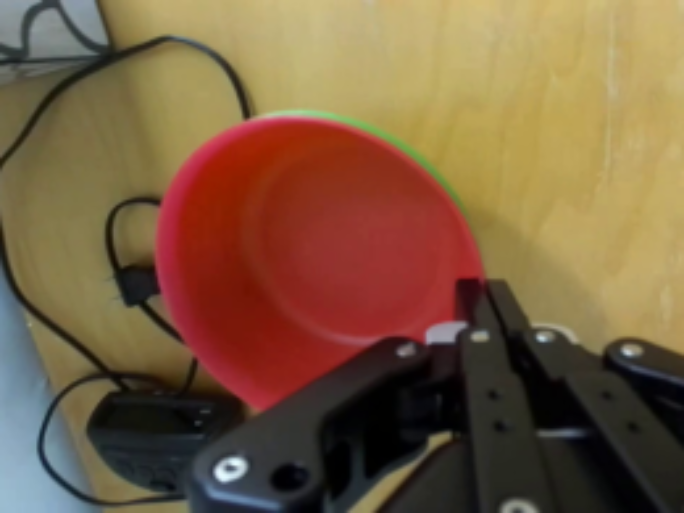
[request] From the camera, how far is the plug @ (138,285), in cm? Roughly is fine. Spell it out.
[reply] Thirty-three centimetres.
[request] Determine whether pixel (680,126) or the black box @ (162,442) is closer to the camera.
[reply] Pixel (680,126).
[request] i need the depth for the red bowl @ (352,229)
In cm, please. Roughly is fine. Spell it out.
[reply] Twenty-two centimetres.
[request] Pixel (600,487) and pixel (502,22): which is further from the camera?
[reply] Pixel (502,22).
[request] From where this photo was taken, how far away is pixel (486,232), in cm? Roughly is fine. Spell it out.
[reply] Twenty-six centimetres.
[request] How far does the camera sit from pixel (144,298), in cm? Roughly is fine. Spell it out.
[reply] Thirty-three centimetres.
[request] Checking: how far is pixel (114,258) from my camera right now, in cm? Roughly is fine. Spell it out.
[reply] Thirty-four centimetres.
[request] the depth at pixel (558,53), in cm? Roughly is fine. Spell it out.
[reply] Twenty-two centimetres.
